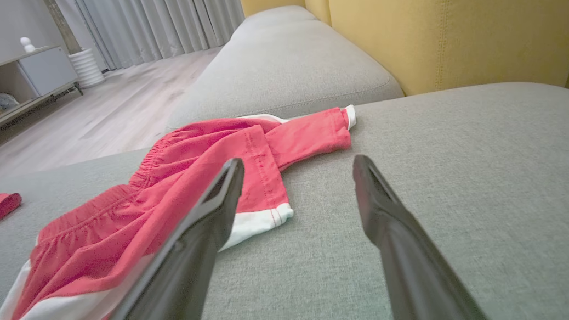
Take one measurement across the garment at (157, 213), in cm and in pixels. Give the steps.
Actual span: about 36.4 cm
Opposite edges: (10, 290), (354, 112)
Apparent span = sqrt((354 - 10)^2 + (290 - 112)^2) = 387 px
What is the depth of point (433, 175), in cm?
24.7
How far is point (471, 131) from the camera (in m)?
0.30
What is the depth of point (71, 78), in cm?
251.1
